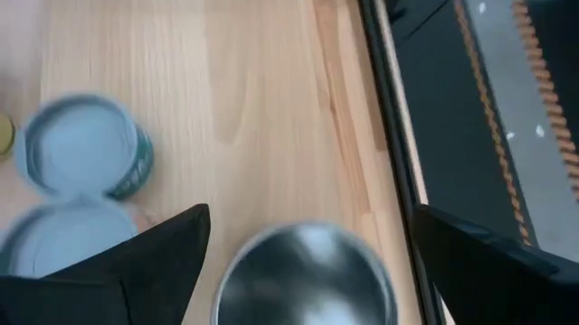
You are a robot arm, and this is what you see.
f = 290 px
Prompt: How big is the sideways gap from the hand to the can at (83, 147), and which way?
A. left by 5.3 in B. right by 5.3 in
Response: A

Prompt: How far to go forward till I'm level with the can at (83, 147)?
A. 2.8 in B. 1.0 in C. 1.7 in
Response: A

